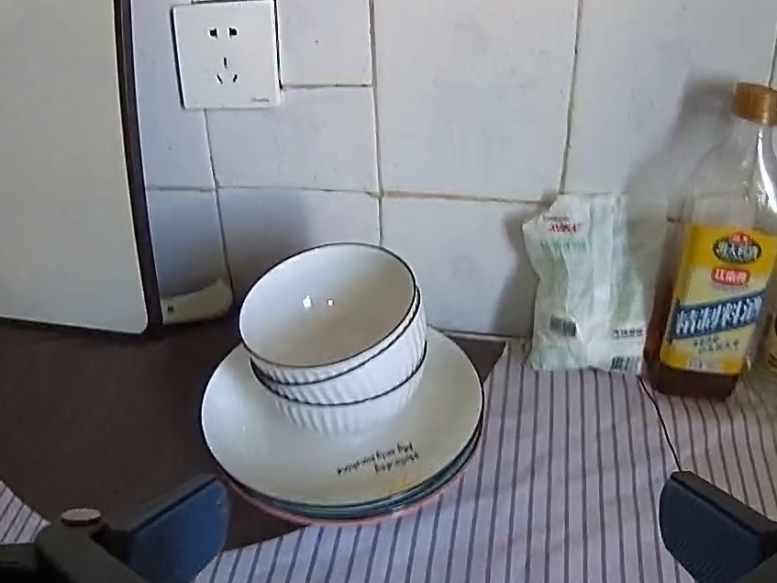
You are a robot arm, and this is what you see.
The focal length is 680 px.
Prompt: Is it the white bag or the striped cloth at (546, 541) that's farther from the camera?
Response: the white bag

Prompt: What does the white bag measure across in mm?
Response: 96 millimeters

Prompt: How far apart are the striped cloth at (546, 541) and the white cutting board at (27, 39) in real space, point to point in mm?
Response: 576 millimeters

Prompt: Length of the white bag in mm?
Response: 136 millimeters

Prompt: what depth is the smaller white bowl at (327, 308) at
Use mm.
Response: 455 millimeters

